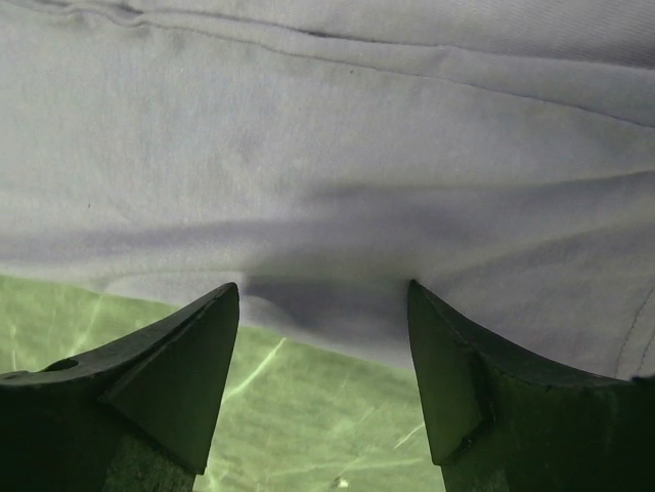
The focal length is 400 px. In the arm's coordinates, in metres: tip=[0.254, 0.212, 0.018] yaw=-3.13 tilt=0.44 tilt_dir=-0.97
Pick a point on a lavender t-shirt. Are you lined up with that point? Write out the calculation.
Lavender t-shirt: pixel (328, 154)
Where the gripper would land: (326, 284)
Offset right in the image ≈ 0.002 m
Offset up in the image ≈ 0.050 m
Image right, in the arm's axes = (cos(yaw), sin(yaw)) = (cos(-3.13), sin(-3.13)) = (-1.000, -0.012)
Image up, in the arm's axes = (-sin(yaw), cos(yaw)) = (0.012, -1.000)
Move = offset right × image right + offset up × image up = 0.002 × (-1.000, -0.012) + 0.050 × (0.012, -1.000) = (-0.001, -0.050) m
New position = tip + move = (0.254, 0.212) + (-0.001, -0.050) = (0.253, 0.162) m
Length of the move = √((-0.001)² + (-0.050)²) = 0.050 m
Lined up (within 0.02 m)? 0.050 ≥ 0.02, so no
